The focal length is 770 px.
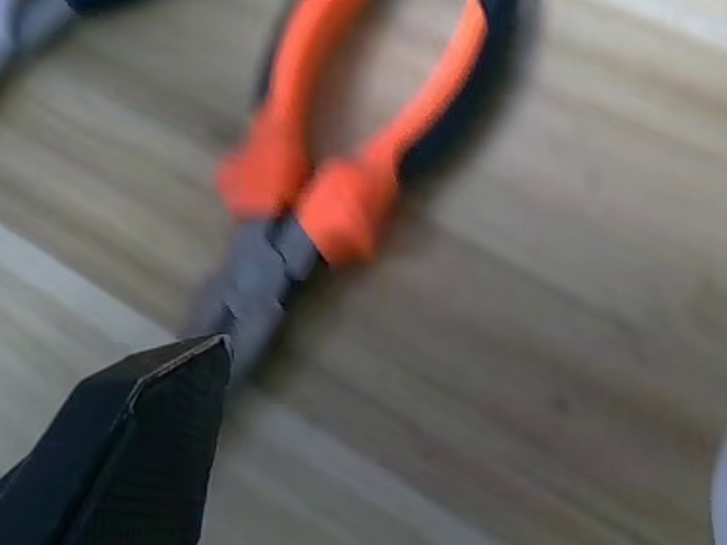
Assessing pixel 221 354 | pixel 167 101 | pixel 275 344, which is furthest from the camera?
pixel 167 101

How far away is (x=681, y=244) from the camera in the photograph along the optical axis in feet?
0.592

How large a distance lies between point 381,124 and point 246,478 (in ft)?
0.319

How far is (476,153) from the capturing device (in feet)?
0.650

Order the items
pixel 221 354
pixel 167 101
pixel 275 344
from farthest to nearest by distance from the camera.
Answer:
pixel 167 101, pixel 275 344, pixel 221 354

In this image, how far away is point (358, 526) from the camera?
0.171m

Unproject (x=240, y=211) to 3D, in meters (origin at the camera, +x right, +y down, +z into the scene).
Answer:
(-0.029, -0.015, 0.189)

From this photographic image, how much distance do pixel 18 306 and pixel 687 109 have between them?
7.27 inches

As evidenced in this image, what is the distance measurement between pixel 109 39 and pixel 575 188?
0.481 ft

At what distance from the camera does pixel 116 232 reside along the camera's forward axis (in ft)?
0.697

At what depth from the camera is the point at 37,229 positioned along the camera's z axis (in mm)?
218

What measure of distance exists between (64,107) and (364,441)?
136mm

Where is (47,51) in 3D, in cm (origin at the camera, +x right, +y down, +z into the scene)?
(-9.6, -6.7, 24.1)

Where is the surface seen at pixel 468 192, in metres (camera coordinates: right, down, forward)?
(0.027, -0.020, 0.194)

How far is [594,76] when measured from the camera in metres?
0.202

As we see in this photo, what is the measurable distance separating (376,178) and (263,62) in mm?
48

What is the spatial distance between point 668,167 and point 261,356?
0.367 feet

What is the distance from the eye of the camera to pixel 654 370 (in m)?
0.171

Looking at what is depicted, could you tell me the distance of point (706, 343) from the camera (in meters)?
0.171

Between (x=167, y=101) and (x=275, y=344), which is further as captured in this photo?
(x=167, y=101)

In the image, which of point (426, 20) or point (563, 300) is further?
point (426, 20)

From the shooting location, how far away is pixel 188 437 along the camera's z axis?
0.086 m

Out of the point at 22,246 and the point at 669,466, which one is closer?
the point at 669,466
